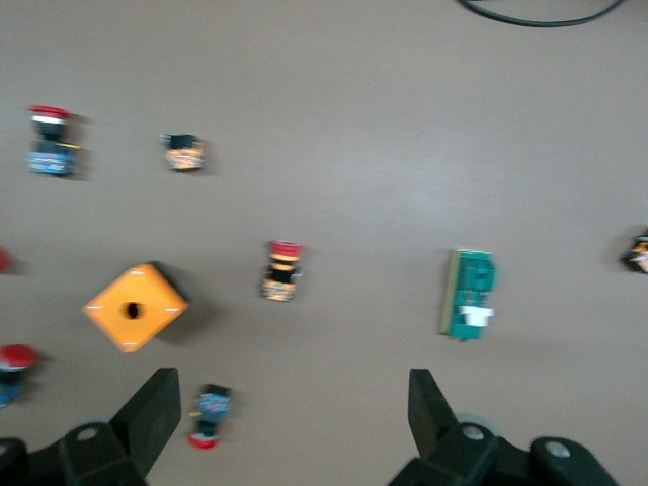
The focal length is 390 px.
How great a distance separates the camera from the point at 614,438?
0.600 meters

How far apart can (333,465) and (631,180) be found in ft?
1.940

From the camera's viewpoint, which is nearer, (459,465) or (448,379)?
(459,465)

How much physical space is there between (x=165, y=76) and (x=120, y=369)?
385 mm

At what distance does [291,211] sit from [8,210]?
352 millimetres

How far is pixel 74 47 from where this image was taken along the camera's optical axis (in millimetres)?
472

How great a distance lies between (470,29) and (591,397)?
0.561 meters

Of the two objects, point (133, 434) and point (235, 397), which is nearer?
point (133, 434)

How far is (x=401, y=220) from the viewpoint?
1.747 ft

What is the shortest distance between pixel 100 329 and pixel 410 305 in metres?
0.417

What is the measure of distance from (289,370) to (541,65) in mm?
539

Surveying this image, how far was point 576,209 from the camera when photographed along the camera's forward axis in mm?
554

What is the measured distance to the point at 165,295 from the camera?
45.9 cm

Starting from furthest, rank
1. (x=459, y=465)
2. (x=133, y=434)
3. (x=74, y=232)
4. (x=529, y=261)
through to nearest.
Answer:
(x=529, y=261)
(x=74, y=232)
(x=133, y=434)
(x=459, y=465)

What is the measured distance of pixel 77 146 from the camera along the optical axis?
485 millimetres

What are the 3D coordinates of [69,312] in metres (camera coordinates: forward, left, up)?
(0.507, 0.336, -0.085)

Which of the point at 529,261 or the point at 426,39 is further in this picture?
the point at 529,261

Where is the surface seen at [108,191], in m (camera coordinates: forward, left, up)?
(0.495, 0.277, 0.070)

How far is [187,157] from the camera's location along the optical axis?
18.66 inches

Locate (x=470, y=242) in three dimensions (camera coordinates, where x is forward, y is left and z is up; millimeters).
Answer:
(545, -199, 7)

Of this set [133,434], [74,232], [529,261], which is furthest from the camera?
[529,261]

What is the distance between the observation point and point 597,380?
587 millimetres

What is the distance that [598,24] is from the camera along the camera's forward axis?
527mm
